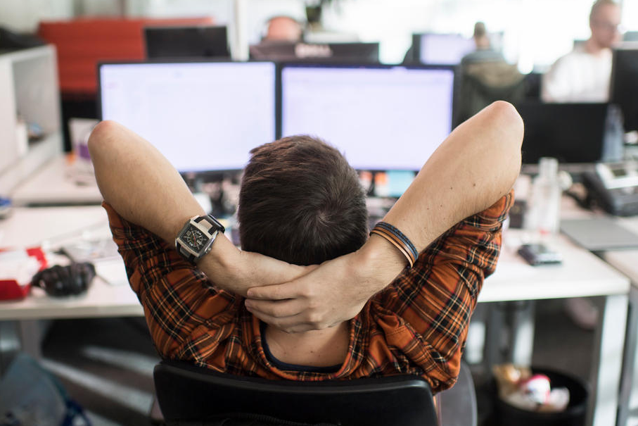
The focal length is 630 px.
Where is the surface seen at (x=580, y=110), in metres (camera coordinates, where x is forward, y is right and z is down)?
(2.19, 0.90, -0.35)

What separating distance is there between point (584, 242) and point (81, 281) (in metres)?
1.28

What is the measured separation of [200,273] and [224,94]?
1.05 metres

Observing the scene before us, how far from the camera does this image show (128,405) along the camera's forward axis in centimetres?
226

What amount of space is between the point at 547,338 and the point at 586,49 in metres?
1.59

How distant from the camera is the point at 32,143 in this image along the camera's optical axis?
269cm

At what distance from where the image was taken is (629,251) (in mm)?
1683

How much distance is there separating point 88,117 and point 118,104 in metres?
2.60

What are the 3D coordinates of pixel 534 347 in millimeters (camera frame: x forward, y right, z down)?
(2685, 902, 563)

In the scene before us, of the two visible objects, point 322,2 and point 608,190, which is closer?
point 608,190

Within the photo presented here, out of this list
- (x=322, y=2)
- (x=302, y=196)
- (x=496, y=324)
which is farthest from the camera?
(x=322, y=2)

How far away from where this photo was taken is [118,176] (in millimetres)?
940

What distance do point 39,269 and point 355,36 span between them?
2026mm

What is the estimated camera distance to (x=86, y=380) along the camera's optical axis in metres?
2.42

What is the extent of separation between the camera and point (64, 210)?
2071 millimetres

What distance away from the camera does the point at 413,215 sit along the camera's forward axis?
0.88 m

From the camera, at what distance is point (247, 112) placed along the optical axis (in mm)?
1949

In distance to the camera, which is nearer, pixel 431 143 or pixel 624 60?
pixel 431 143

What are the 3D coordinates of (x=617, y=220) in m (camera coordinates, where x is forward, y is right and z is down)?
(1.96, 0.92, 0.02)

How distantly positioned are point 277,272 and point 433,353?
0.84 feet

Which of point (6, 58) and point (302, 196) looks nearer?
point (302, 196)

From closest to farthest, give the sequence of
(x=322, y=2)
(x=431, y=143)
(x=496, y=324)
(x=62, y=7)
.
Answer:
1. (x=431, y=143)
2. (x=496, y=324)
3. (x=322, y=2)
4. (x=62, y=7)

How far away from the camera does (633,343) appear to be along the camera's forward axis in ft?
5.22
